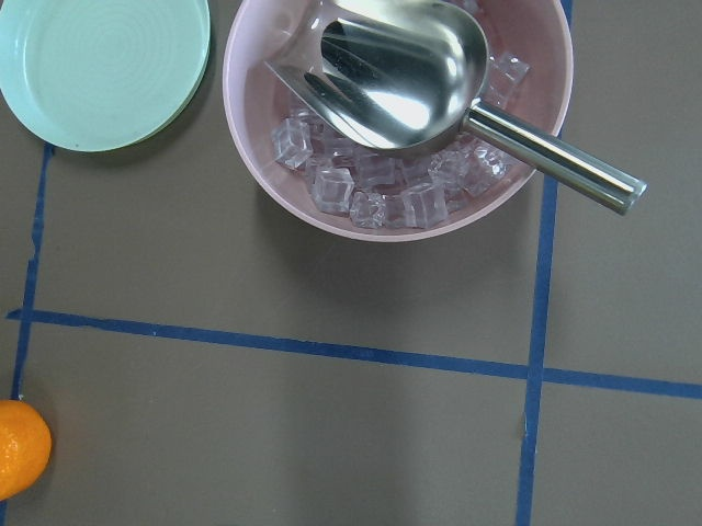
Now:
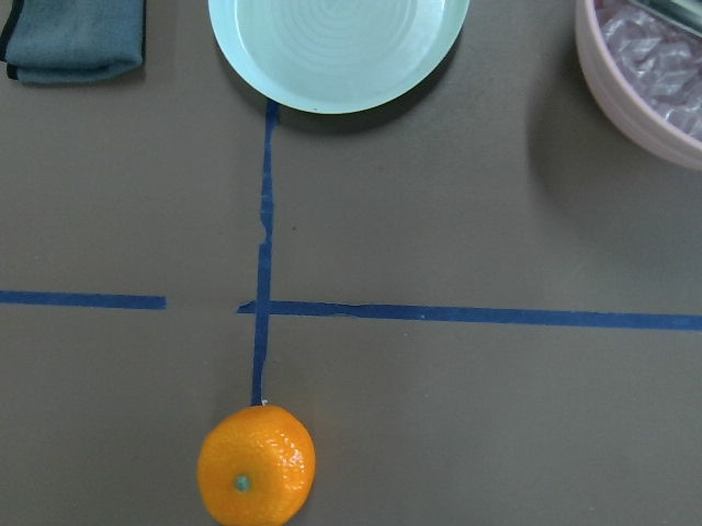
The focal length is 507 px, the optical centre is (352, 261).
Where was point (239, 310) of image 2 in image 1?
[8, 316]
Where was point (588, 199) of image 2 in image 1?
[300, 241]
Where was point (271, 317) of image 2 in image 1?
[33, 324]
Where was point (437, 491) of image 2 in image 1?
[151, 484]
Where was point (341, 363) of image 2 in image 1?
[85, 368]
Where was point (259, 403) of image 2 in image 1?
[15, 398]
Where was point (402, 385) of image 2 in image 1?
[132, 391]
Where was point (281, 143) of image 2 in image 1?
[54, 172]
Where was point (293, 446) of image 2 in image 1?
[11, 436]
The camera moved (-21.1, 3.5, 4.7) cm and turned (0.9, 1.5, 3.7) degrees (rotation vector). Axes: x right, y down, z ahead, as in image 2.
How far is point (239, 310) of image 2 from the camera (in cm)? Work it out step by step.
Match in image 1: (8, 316)
Lens distortion: small
With the camera's turn undone = (8, 316) rotated by (-0.9, -1.5, -3.7) degrees = (-8, 348)
Shift in x = -8 - 239 = -247 px
Pixels from centre = -8 - 352 = -360 px
Depth = (focal length · move right - pixels from centre · move ahead) / shift = (507 · (-21.1) - (-360) · 4.7) / (-247) = (-10697.7 - (-1692)) / (-247) = -9005.7 / (-247) = 36.5 cm
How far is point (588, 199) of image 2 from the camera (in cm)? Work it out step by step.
Match in image 1: (300, 241)
Lens distortion: small
With the camera's turn undone = (300, 241) rotated by (-0.9, -1.5, -3.7) degrees = (286, 253)
Shift in x = 286 - 588 = -302 px
Pixels from centre = 286 - 352 = -66 px
Depth = (focal length · move right - pixels from centre · move ahead) / shift = (507 · (-21.1) - (-66) · 4.7) / (-302) = (-10697.7 - (-310.2)) / (-302) = -10387.5 / (-302) = 34.4 cm
